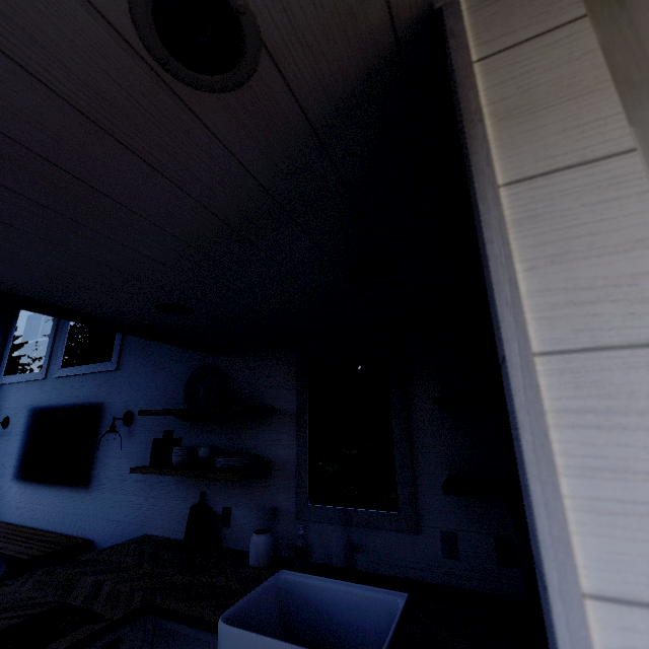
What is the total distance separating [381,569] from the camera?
1.94m

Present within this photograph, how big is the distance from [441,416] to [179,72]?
2010mm

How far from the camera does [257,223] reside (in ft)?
3.68

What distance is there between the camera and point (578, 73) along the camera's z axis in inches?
16.3

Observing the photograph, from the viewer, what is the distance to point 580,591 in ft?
0.93

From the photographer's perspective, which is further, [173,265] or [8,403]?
[8,403]

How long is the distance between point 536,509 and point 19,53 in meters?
1.06

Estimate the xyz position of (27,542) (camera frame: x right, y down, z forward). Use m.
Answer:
(-2.68, 1.97, 2.94)

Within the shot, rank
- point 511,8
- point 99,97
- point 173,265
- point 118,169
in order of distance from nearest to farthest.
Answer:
point 511,8 → point 99,97 → point 118,169 → point 173,265

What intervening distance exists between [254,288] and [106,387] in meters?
2.78

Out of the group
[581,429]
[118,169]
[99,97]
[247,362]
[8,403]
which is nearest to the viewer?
[581,429]

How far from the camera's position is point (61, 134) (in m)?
0.77

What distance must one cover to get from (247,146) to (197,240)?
20.4 inches

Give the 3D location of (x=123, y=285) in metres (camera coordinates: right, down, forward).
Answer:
(-0.99, -0.19, 1.60)

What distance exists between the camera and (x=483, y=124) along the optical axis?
1.43 ft

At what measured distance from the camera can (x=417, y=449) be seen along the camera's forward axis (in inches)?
79.6

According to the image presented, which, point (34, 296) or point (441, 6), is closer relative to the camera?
point (441, 6)

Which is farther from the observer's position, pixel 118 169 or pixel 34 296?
pixel 34 296

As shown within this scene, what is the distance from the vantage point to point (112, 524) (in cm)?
293

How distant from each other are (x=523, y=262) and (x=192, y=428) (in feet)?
9.74

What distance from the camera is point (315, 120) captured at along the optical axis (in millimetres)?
742

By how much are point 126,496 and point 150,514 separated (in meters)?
0.36

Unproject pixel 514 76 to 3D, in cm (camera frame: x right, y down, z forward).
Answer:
(26, -34, 45)
